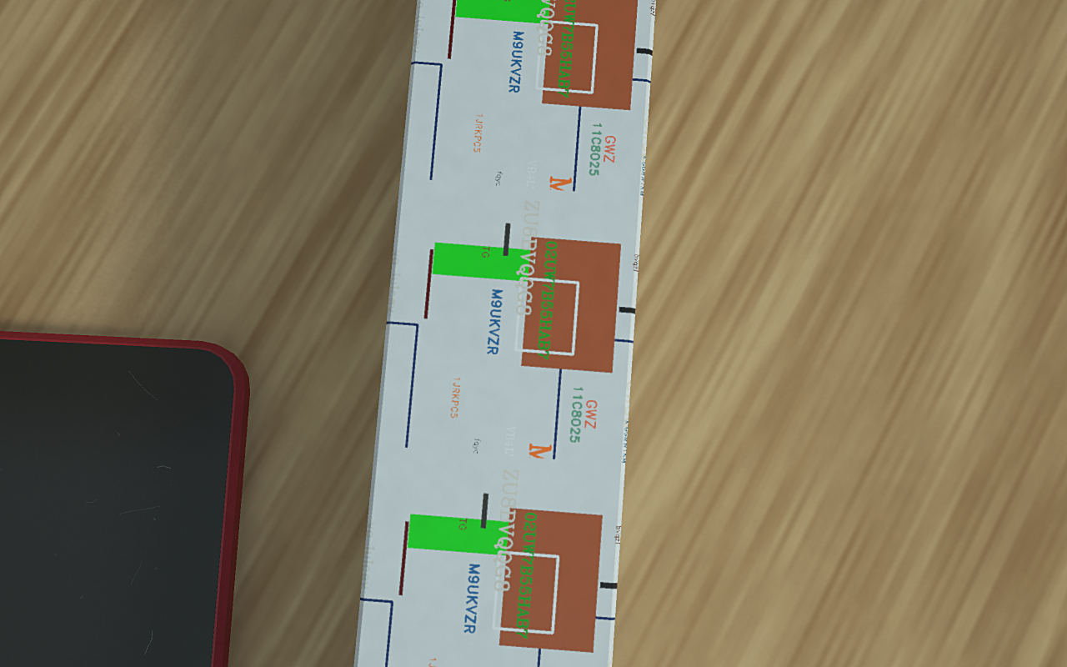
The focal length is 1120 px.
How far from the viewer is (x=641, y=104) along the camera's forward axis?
21.9 cm

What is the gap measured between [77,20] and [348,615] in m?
0.153

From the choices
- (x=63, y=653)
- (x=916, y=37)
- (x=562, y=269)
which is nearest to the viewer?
(x=562, y=269)

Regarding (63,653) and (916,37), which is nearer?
(63,653)

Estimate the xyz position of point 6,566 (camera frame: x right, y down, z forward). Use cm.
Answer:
(-11.3, 5.0, 24.0)

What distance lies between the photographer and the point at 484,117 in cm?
21.8

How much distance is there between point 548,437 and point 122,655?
106mm

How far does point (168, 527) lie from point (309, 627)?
0.038 meters

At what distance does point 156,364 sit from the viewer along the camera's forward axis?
0.808 feet

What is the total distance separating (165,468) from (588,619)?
0.100 m

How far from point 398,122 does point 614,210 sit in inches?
2.79

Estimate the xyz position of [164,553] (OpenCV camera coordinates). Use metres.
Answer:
(-0.079, 0.047, 0.241)

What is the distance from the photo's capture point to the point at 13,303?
25.6 cm

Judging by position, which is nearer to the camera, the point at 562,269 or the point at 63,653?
the point at 562,269

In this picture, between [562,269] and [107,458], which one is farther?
[107,458]

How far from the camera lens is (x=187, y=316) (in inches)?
10.08

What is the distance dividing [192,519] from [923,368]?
16.6 cm

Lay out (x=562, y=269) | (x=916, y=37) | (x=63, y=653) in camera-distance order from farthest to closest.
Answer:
(x=916, y=37), (x=63, y=653), (x=562, y=269)

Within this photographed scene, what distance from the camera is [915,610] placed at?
9.80 inches

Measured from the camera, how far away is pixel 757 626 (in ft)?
0.814

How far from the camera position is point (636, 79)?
21.9 centimetres

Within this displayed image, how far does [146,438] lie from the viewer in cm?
24.4

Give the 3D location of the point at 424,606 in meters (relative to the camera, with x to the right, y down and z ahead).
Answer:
(-0.020, 0.050, 0.206)
